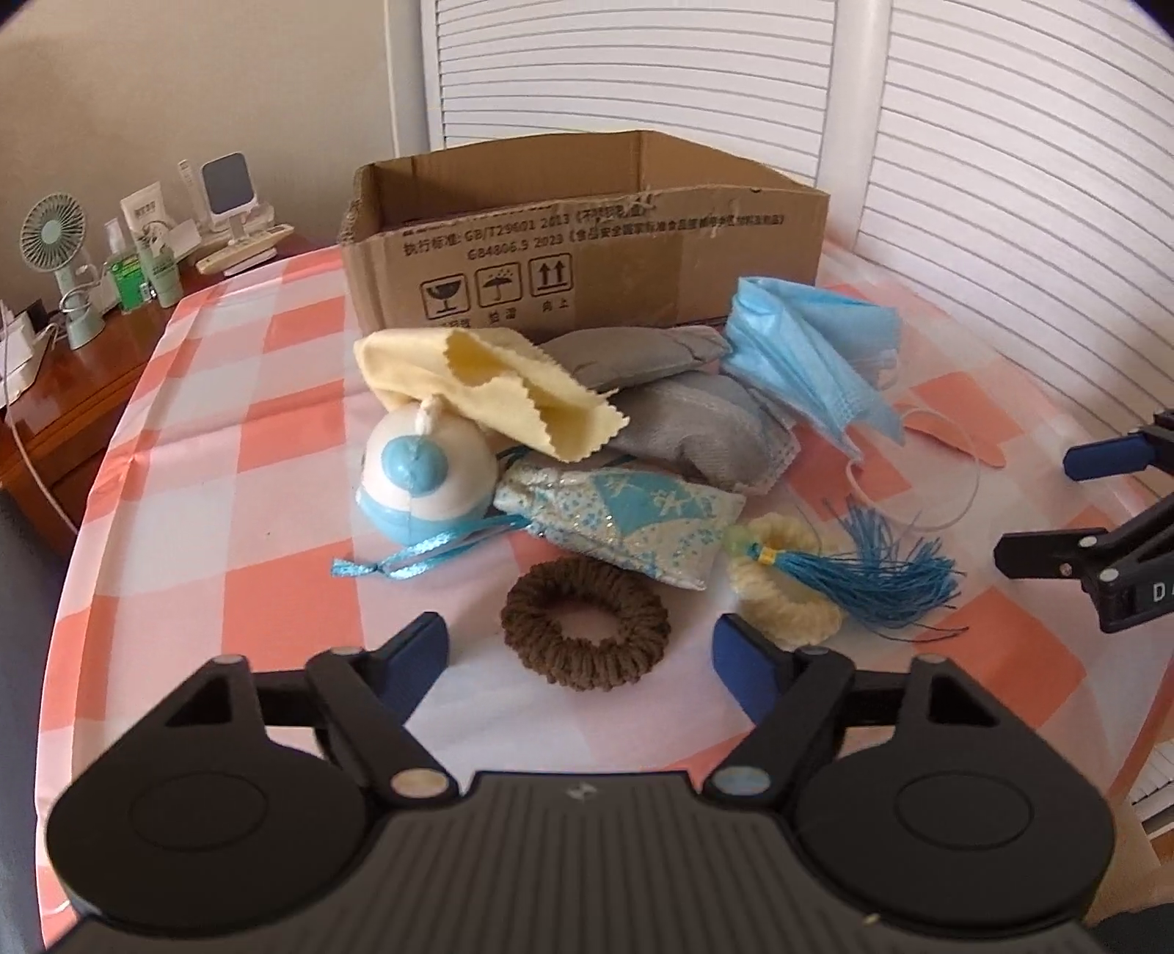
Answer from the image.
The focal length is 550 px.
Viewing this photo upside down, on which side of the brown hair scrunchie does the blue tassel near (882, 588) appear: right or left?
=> left
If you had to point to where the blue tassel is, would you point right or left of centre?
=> right
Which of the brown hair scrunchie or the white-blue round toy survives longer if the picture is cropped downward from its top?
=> the brown hair scrunchie
